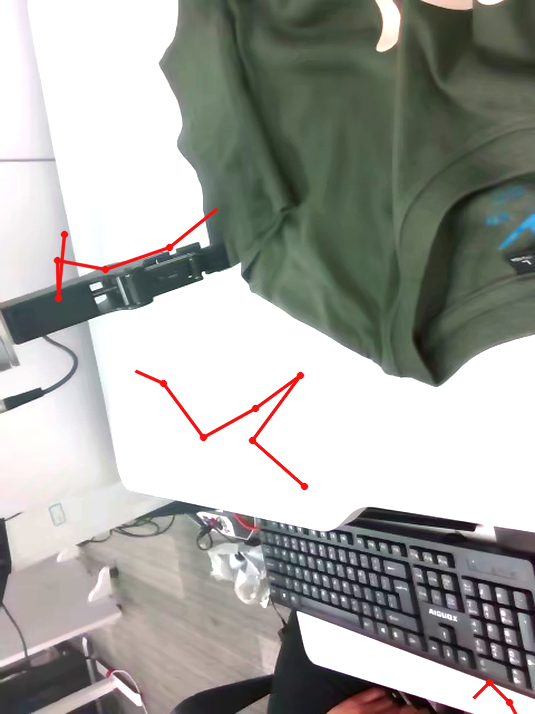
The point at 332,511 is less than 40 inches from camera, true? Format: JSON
{"estimate": true}
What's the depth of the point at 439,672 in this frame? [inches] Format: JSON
{"estimate_in": 27.8}
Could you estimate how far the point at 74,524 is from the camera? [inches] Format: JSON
{"estimate_in": 60.6}
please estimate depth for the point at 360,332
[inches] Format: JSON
{"estimate_in": 16.3}
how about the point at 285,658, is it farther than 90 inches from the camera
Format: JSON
{"estimate": false}
